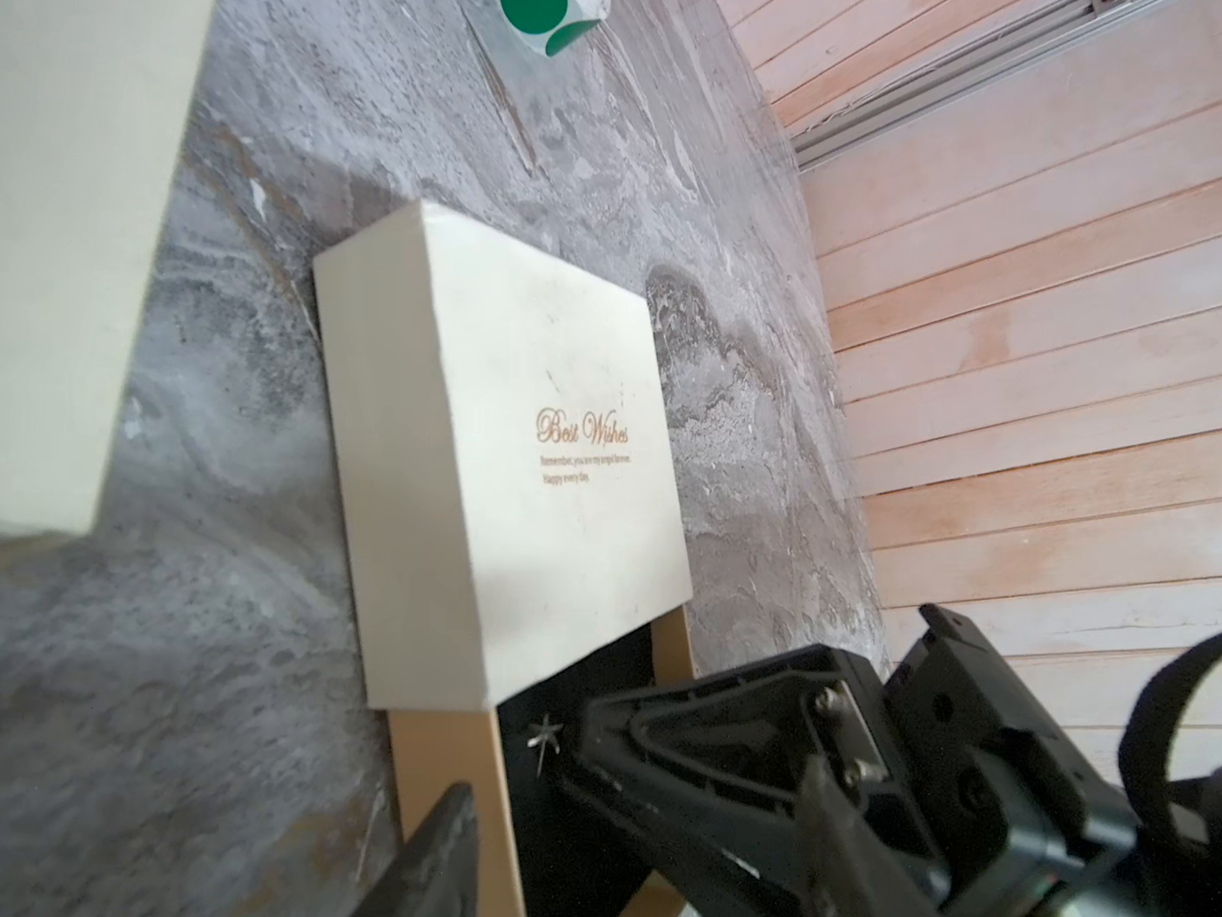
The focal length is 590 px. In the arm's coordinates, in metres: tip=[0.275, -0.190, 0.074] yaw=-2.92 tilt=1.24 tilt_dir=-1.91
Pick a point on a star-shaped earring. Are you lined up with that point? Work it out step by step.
Star-shaped earring: at (546, 735)
Spot straight below the gripper: (408, 793)
Offset right in the image: about 0.025 m
Offset up in the image: about 0.011 m
Image right, in the arm's axes = (cos(yaw), sin(yaw)) = (cos(-2.92), sin(-2.92)) = (-0.976, -0.220)
Image up, in the arm's axes = (-sin(yaw), cos(yaw)) = (0.220, -0.976)
Move = offset right * image right + offset up * image up = 0.025 * (-0.976, -0.220) + 0.011 * (0.220, -0.976) = (-0.022, -0.016) m
New position = tip + move = (0.275, -0.190) + (-0.022, -0.016) = (0.253, -0.206) m
Length of the move = sqrt((-0.022)^2 + (-0.016)^2) = 0.027 m
Lined up (within 0.02 m)? 0.027 >= 0.02, so no
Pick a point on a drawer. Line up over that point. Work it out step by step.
Drawer: at (445, 745)
Spot straight below the gripper: (408, 793)
Offset right in the image: about -0.006 m (measured parallel to the ground, though from here the point appears right of the landing spot)
Offset up in the image: about 0.008 m
Image right, in the arm's axes = (cos(yaw), sin(yaw)) = (cos(-2.92), sin(-2.92)) = (-0.976, -0.220)
Image up, in the arm's axes = (-sin(yaw), cos(yaw)) = (0.220, -0.976)
Move = offset right * image right + offset up * image up = -0.006 * (-0.976, -0.220) + 0.008 * (0.220, -0.976) = (0.008, -0.006) m
New position = tip + move = (0.275, -0.190) + (0.008, -0.006) = (0.283, -0.196) m
Length of the move = sqrt(0.008^2 + (-0.006)^2) = 0.010 m
Lined up before moving (within 0.02 m)? 0.010 < 0.02, so yes
